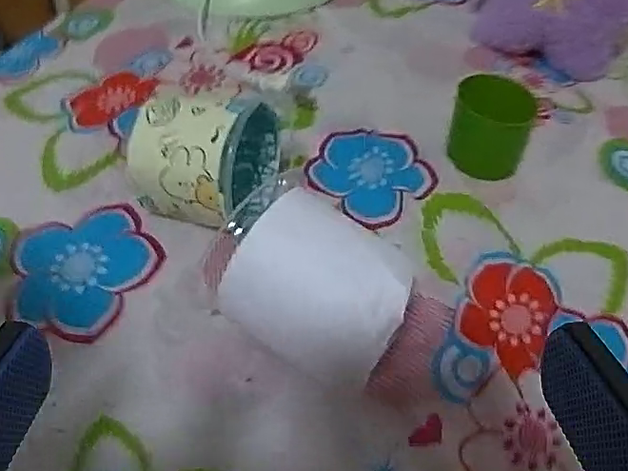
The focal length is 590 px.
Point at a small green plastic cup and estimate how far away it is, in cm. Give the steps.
Pixel: (494, 111)
Edges: (451, 120), (529, 136)
Size in pixels = sqrt((529 - 451)^2 + (136 - 120)^2) = 80 px
Real size: about 4.7 cm
Distance = focal length * real size / size in pixels = 590 * 4.7 / 80 = 34.7 cm
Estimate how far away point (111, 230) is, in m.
0.312
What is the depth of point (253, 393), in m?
0.244
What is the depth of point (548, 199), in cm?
33.5
